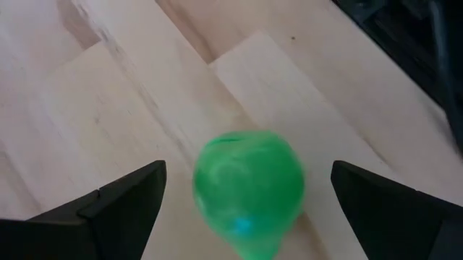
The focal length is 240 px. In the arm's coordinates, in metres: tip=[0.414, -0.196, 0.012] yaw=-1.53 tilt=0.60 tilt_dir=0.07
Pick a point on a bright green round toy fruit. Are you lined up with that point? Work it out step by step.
Bright green round toy fruit: at (248, 189)
Spot straight below the gripper: (254, 172)
Error right in the picture ≈ -0.004 m
Error up in the picture ≈ -0.008 m
Picture right, in the arm's axes = (cos(yaw), sin(yaw)) = (cos(-1.53), sin(-1.53)) = (0.041, -0.999)
Picture up, in the arm's axes = (-sin(yaw), cos(yaw)) = (0.999, 0.041)
Move = error right × picture right + error up × picture up = -0.004 × (0.041, -0.999) + (-0.008) × (0.999, 0.041) = (-0.008, 0.004) m
Target = tip + move = (0.414, -0.196) + (-0.008, 0.004) = (0.406, -0.192) m
Length of the move = √((-0.008)² + 0.004²) = 0.009 m
Lined up (within 0.02 m)? 0.009 < 0.02, so yes
